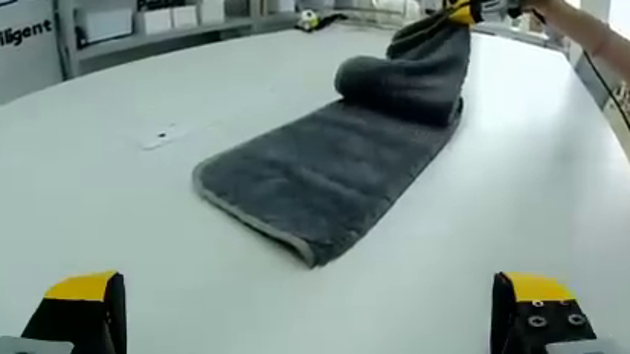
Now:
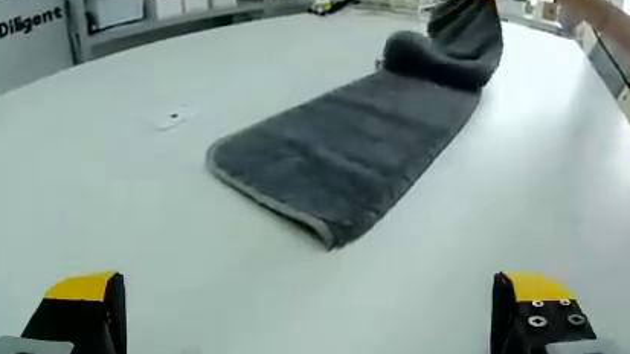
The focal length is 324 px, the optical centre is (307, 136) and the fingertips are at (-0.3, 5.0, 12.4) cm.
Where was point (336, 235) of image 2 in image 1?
[317, 254]
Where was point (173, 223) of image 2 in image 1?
[161, 241]
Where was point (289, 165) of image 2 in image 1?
[271, 186]
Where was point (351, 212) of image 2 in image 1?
[332, 232]
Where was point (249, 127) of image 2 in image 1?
[234, 147]
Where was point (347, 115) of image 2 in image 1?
[328, 135]
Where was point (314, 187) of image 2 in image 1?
[296, 207]
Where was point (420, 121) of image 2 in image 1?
[401, 140]
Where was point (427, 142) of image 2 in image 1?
[409, 161]
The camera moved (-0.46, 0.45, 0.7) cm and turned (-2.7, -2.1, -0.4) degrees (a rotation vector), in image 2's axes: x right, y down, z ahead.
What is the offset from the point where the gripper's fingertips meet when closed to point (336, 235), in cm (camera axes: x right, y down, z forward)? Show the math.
Same point in image 1: (317, 254)
Lens distortion: small
Corrected for the turn = (317, 254) rotated by (2.7, 2.1, 0.4) degrees = (328, 237)
Parallax in x = 328 − 336 = -8 px, too small to triangulate
Estimated depth ≈ 20.1 cm
Right of the camera ≈ 1.9 cm
Down from the camera ≈ 6.3 cm
Offset = (right, down, depth) − fingertips = (1.9, 6.3, 20.1) − (-0.3, 5.0, 12.4) = (2.2, 1.3, 7.7) cm
Between the fingers? no
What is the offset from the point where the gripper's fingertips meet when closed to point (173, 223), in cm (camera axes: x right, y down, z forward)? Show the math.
Same point in image 1: (161, 241)
Lens distortion: too large to triangulate
Estimated depth ≈ 21.8 cm
Right of the camera ≈ -9.9 cm
Down from the camera ≈ 6.4 cm
Offset = (right, down, depth) − fingertips = (-9.9, 6.4, 21.8) − (-0.3, 5.0, 12.4) = (-9.6, 1.4, 9.4) cm
Between the fingers? no
